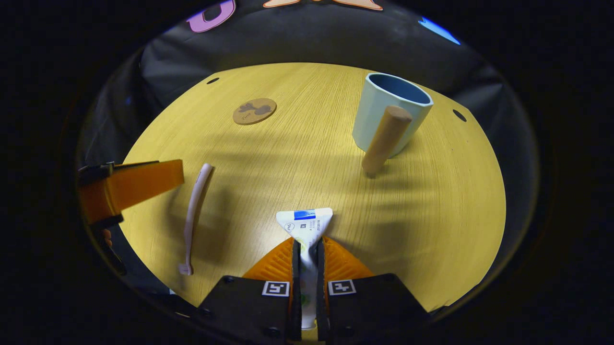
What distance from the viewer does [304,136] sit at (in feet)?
0.694

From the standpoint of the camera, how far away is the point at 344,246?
14.0 cm

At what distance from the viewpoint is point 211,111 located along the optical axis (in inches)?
10.58

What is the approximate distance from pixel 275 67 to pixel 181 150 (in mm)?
404

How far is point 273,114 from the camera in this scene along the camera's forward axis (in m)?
0.242

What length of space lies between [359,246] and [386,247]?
0.033 meters

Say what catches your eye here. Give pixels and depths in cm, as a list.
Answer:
- toothpaste (307, 223): 13.1 cm
- cup (372, 115): 14.1 cm

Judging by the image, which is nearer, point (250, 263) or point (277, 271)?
point (277, 271)

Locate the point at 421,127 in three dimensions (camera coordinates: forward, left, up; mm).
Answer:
(215, -212, 104)

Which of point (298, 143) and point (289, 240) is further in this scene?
point (298, 143)

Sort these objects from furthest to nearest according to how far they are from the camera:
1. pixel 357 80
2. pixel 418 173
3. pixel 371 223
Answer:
1. pixel 357 80
2. pixel 418 173
3. pixel 371 223

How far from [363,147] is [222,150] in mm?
205

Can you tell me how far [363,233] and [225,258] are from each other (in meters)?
0.159

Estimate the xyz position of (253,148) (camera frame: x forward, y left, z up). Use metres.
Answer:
(0.207, 0.078, 0.046)

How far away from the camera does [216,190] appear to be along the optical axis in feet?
0.585

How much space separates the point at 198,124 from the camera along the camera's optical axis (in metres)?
0.251

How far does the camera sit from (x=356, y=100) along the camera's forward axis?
0.255m

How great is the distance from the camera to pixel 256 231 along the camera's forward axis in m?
0.152
